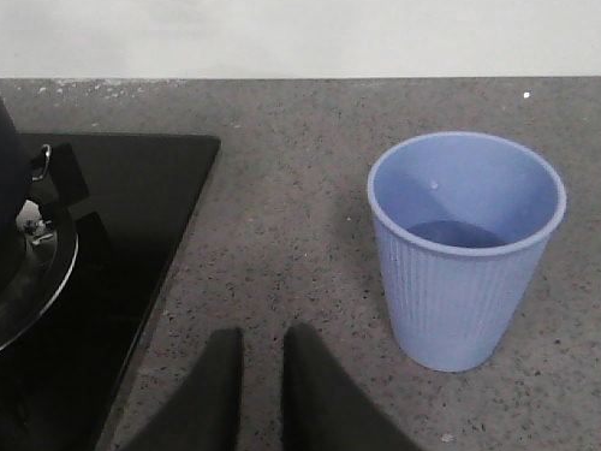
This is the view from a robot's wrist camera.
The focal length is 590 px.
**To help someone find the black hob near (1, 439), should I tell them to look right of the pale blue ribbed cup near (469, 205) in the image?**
No

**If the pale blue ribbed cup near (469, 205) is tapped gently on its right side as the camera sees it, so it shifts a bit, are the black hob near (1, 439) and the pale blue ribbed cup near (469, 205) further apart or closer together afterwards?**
Closer together

